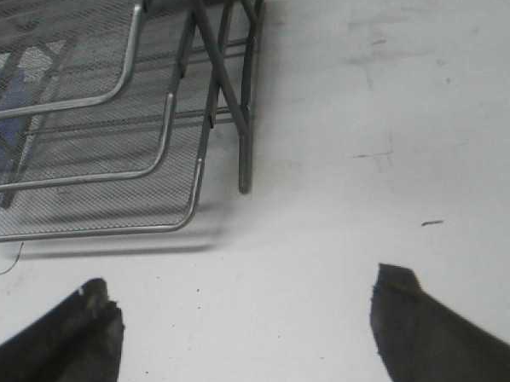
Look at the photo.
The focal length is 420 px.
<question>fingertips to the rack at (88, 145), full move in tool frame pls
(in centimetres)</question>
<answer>Left: 16.9 centimetres; down: 4.7 centimetres; forward: 36.0 centimetres</answer>
